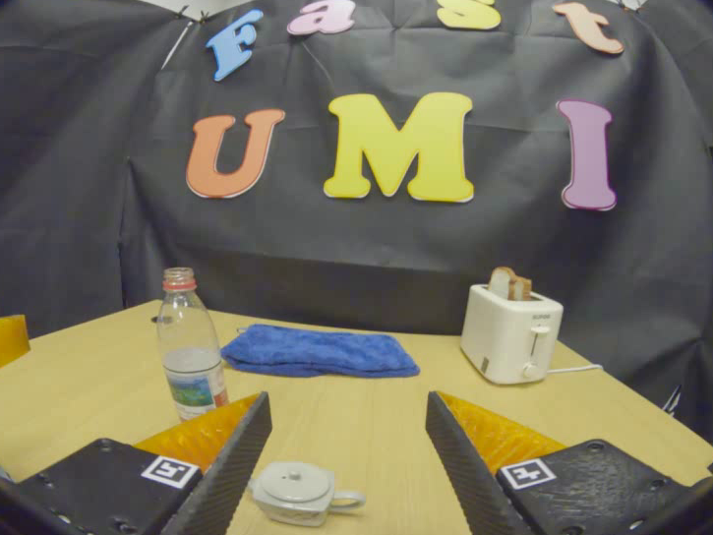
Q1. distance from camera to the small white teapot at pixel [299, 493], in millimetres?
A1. The small white teapot at pixel [299, 493] sits about 175 mm away.

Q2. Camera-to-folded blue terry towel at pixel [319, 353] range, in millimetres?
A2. 546 mm from the camera.

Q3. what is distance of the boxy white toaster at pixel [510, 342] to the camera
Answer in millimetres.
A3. Maybe 463 mm.

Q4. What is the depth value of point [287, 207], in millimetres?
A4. About 763 mm.

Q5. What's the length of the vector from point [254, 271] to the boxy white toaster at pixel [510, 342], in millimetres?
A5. Close to 624 mm.

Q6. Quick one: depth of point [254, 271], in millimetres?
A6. It's about 785 mm away.

